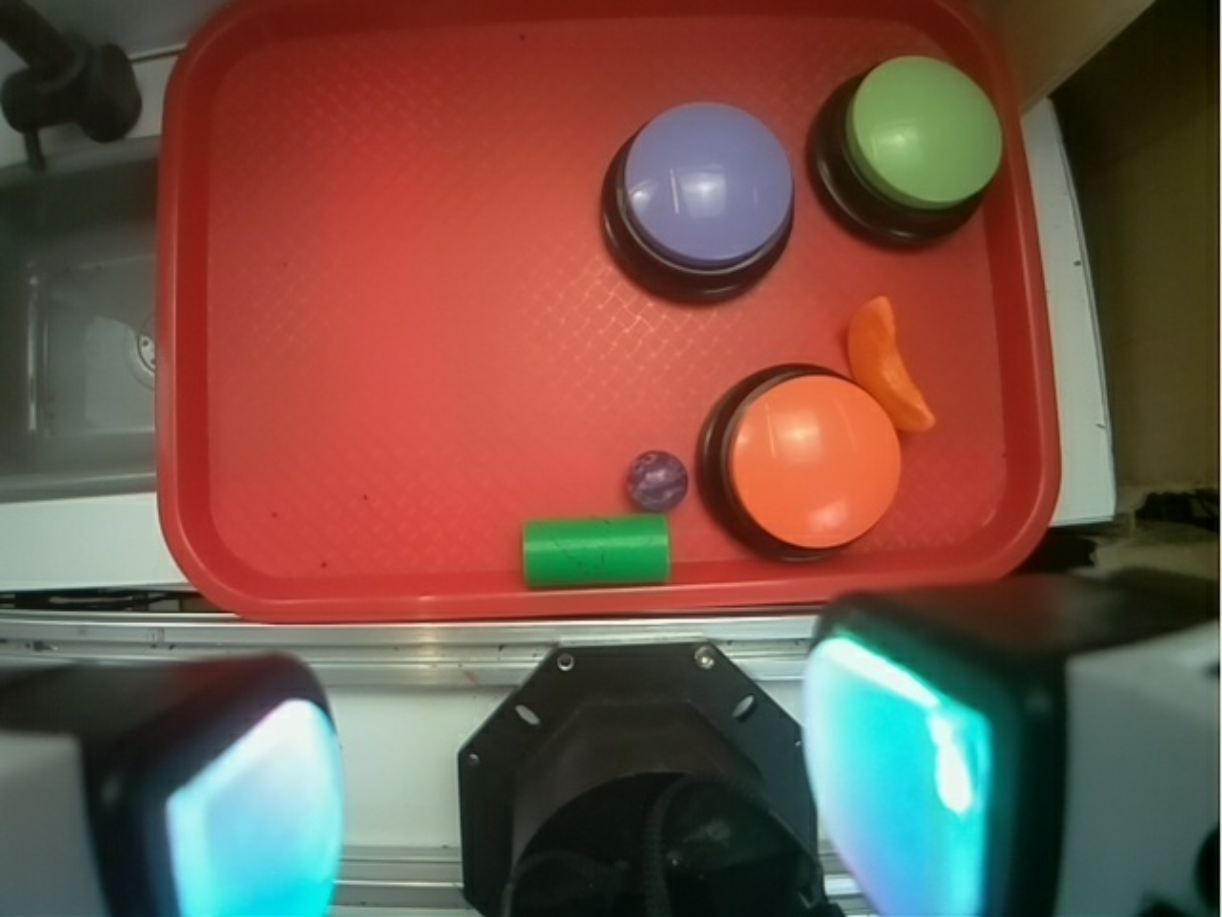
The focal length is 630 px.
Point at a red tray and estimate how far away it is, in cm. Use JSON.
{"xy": [409, 352], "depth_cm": 31.4}
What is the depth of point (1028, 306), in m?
0.295
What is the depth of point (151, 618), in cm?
31.5
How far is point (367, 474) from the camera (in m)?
0.311
